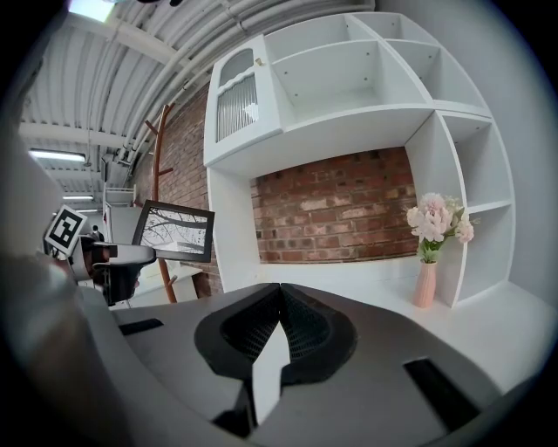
Straight-line distance, the spot at [315, 316] to the spot at [363, 281]?
a: 20.4 in b: 11.9 in
a
For the spot at [300, 331] and the spot at [363, 281], which is farther from the camera?
a: the spot at [300, 331] b: the spot at [363, 281]
b
What's the depth of the spot at [175, 195] in this frame?
a: 80.7 in b: 42.1 in
b
How far does the spot at [372, 170] sit from the spot at [248, 216]?
a: 23.1 in b: 13.9 in
a
